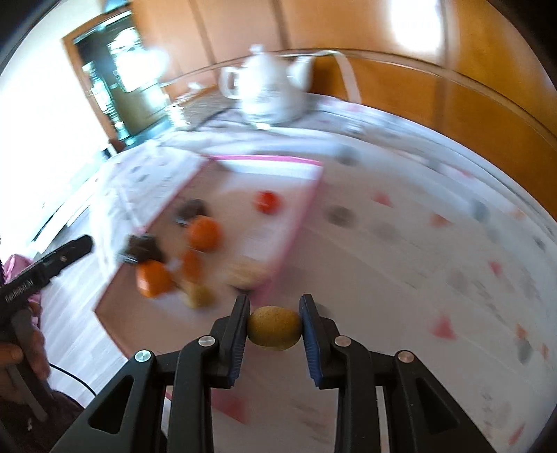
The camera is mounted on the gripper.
the small yellow fruit @ (273, 328) observed depth (centimetres)	10
more distant of the tomato @ (267, 202) / the pink-rimmed tray	tomato
required jaw opening for the tomato @ (267, 202) (centimetres)	3
